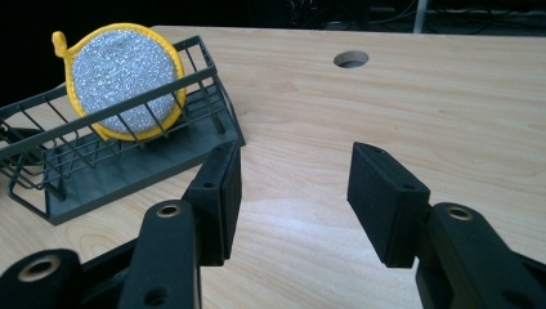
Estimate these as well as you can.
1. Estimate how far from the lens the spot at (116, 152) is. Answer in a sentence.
The spot at (116, 152) sits 29.7 cm from the camera.
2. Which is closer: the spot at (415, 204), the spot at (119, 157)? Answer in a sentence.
Looking at the spot at (415, 204) and the spot at (119, 157), the camera sits closer to the spot at (415, 204).
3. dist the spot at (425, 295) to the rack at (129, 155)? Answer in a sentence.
distance from the spot at (425, 295) to the rack at (129, 155) is roughly 33.5 cm
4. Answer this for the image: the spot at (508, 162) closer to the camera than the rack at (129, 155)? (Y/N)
Y
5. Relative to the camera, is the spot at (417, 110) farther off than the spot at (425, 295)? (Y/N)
Y
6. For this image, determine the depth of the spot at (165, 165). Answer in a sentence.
From the lens, the spot at (165, 165) is about 31.2 cm away.
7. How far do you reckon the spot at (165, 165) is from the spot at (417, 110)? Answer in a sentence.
The estimated distance from the spot at (417, 110) to the spot at (165, 165) is 28.8 cm.
